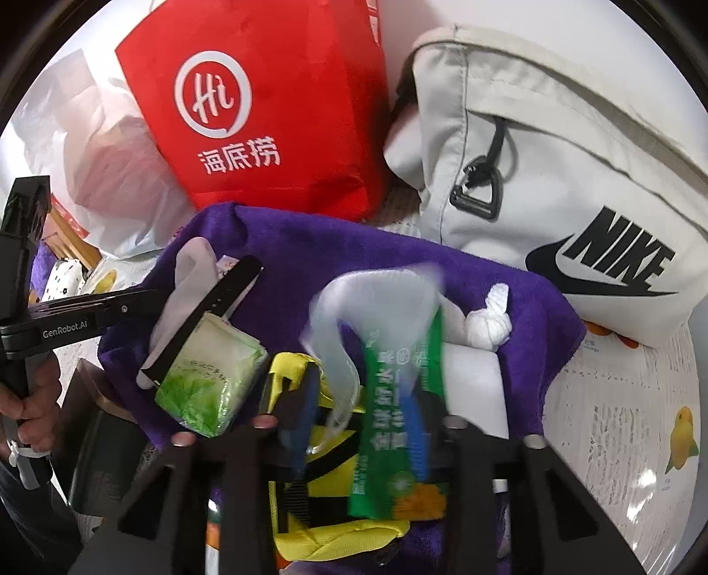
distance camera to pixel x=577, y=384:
14.5 centimetres
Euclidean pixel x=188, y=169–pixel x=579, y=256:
35.3 centimetres
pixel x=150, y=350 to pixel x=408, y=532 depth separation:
7.0 centimetres
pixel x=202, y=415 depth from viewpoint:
14.2 centimetres
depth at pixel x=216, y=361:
15.2 centimetres
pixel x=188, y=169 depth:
22.4 centimetres
